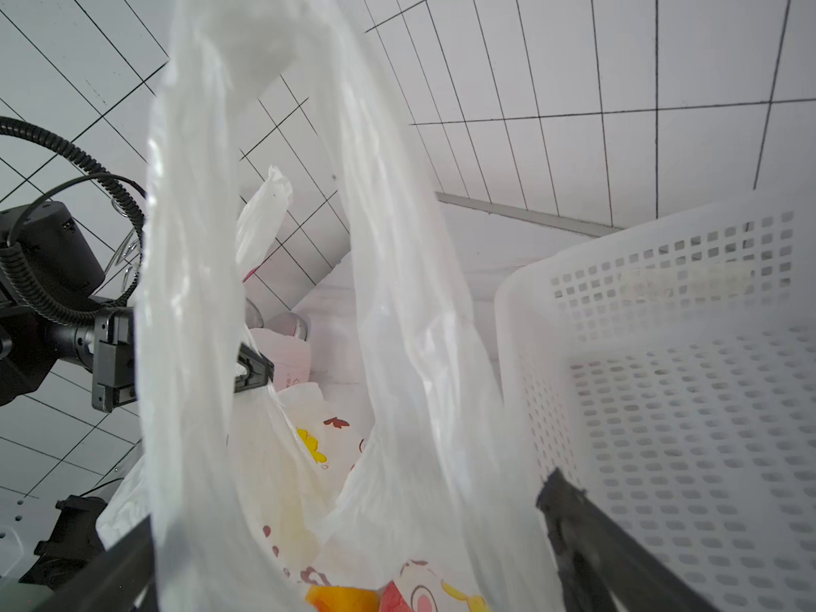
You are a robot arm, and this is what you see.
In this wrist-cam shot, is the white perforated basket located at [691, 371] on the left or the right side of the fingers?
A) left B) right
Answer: B
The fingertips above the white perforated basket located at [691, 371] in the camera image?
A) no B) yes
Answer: A
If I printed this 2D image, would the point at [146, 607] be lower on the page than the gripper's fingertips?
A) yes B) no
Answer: A
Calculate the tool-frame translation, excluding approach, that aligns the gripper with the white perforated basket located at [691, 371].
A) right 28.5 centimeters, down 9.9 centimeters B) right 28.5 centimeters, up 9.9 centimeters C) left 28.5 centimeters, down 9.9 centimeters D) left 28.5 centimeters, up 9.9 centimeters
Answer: A
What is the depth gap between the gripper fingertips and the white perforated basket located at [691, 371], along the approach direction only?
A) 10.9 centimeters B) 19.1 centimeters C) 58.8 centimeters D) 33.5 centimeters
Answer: B
